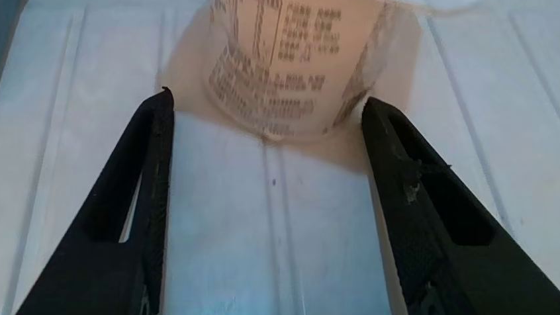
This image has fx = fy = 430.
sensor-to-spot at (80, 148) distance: 16.1cm
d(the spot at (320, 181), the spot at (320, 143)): 1.6cm
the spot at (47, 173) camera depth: 15.5cm
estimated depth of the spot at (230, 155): 17.0cm
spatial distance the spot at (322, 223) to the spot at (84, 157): 9.4cm
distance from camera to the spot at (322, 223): 16.4cm
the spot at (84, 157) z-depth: 16.0cm
